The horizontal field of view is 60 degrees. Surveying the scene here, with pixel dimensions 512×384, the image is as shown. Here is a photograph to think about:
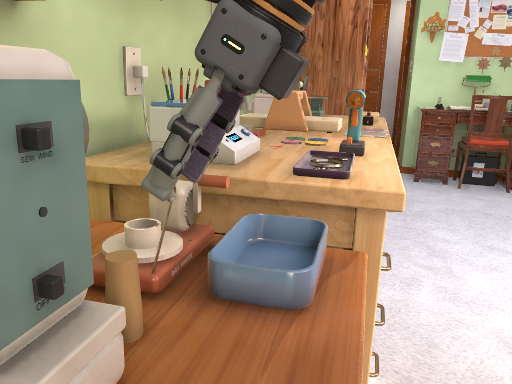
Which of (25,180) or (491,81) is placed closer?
(25,180)

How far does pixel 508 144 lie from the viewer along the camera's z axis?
4239 mm

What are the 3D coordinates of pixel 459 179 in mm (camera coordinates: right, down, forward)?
(2036, -125, 4394)

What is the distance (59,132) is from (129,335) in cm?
22.2

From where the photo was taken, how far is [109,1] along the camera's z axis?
3.038 ft

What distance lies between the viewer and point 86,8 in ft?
2.808

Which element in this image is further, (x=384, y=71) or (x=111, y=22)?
(x=384, y=71)

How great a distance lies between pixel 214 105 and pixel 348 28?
194.1 centimetres

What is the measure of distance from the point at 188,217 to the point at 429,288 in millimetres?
1936

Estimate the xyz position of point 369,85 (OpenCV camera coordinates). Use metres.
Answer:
(1.738, -1.631, 6.726)

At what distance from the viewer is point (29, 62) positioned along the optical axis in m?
0.274

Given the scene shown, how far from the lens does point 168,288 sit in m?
0.543

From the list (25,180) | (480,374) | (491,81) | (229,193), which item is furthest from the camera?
(491,81)

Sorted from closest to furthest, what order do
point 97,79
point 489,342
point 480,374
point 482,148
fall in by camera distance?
point 97,79, point 480,374, point 489,342, point 482,148

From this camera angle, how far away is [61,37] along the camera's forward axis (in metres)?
0.796

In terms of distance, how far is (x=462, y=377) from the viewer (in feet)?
5.153

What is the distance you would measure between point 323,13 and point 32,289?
6.806 ft

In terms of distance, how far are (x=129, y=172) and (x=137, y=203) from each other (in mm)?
70

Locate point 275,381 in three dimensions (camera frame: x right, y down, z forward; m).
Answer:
(0.017, 0.165, 0.382)

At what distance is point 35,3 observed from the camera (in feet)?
2.391

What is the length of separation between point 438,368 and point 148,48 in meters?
1.473

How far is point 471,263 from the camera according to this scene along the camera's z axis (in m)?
2.572

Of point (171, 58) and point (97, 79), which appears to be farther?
point (171, 58)
